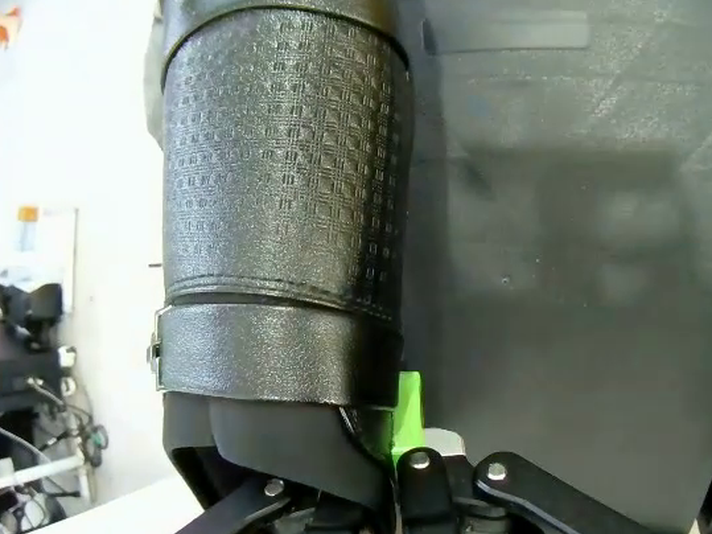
> Give me the range from the camera to point 589,258. Measure in centimeters.
16.3 cm
> What's the camera's distance to point 210,179? Measure in centimeters.
9.7 cm
> please estimate depth for point 546,516
Measure in centimeters.
8.2 cm
